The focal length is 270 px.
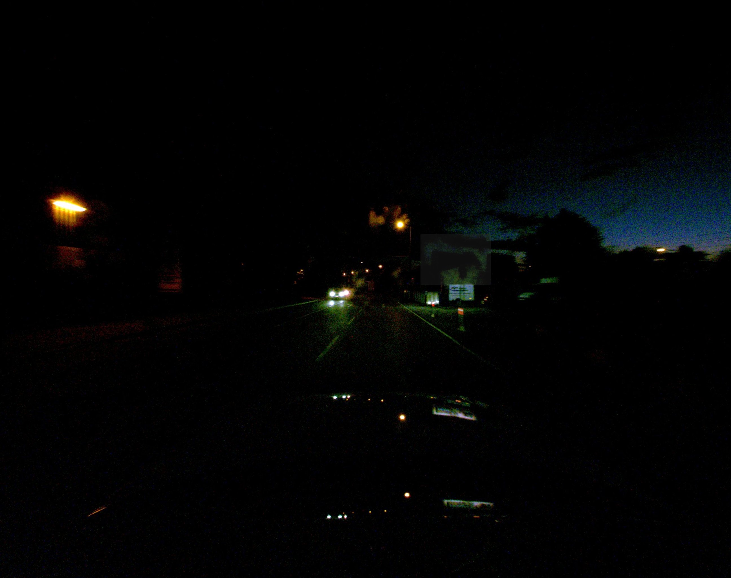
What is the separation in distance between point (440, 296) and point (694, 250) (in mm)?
33275

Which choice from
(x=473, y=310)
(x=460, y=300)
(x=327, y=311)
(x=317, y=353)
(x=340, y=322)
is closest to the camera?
(x=317, y=353)

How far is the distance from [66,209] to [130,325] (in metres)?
4.34

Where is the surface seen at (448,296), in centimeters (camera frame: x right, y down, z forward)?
(643, 74, 2268)

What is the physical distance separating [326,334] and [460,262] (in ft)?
53.8

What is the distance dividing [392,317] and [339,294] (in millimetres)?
26595

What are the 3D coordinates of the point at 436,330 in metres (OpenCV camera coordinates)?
(2.42, 1.56, 10.04)

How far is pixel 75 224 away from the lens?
27236 millimetres

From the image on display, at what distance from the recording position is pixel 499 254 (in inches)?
1599

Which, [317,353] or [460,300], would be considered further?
[460,300]

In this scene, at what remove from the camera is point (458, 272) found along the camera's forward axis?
891 inches

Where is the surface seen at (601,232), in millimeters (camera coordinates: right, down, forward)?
(20197, -4692, 23884)

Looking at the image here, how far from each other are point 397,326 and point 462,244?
45.8 ft

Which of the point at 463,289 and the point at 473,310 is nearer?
the point at 473,310

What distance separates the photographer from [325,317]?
1526 centimetres

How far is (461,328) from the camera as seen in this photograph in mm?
10281

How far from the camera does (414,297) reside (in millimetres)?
33470

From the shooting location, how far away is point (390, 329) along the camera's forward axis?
1036 cm

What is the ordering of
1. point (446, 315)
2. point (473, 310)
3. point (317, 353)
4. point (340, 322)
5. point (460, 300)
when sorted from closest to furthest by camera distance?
point (317, 353) < point (340, 322) < point (446, 315) < point (473, 310) < point (460, 300)

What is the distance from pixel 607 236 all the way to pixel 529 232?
6059 mm

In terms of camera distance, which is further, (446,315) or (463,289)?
(463,289)

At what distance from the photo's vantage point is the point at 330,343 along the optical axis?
25.4 feet

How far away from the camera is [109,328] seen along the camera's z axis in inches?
369
